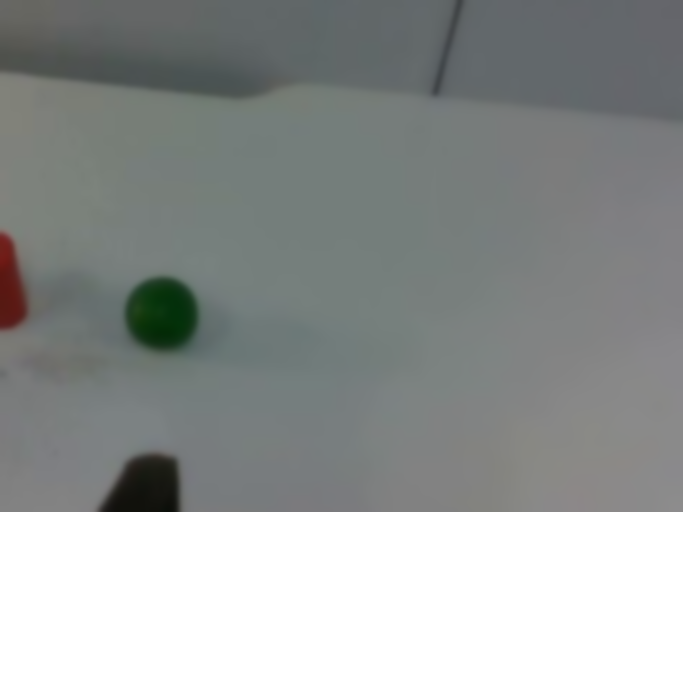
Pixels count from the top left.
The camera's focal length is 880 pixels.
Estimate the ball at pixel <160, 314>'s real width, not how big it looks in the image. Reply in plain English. 1.7 inches
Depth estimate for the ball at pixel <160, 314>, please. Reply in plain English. I'd estimate 20.6 inches.
